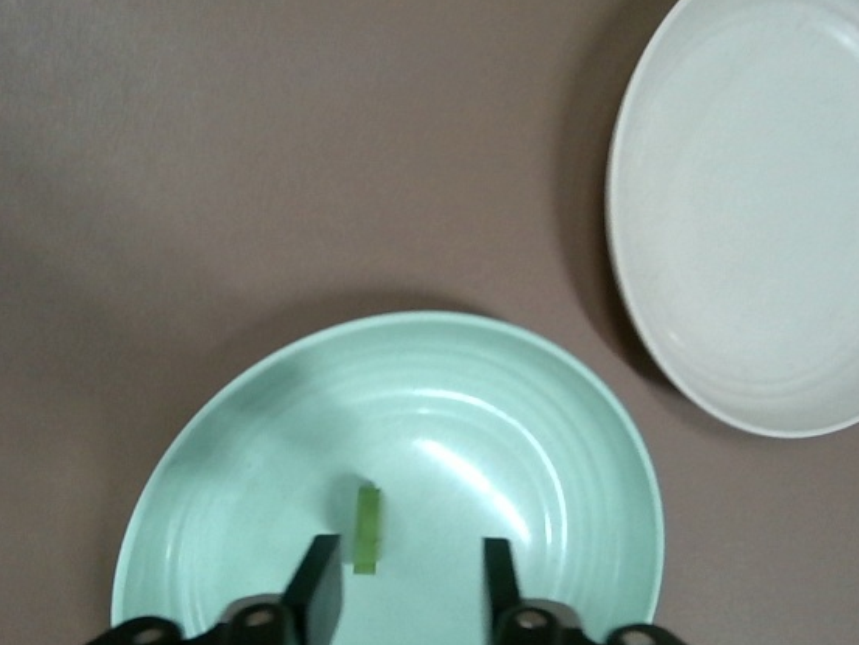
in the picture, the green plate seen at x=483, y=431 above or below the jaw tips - above
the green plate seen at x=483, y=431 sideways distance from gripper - right: 2.4 cm
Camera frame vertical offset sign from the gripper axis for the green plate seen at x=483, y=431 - up
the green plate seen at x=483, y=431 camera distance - 23.4 cm
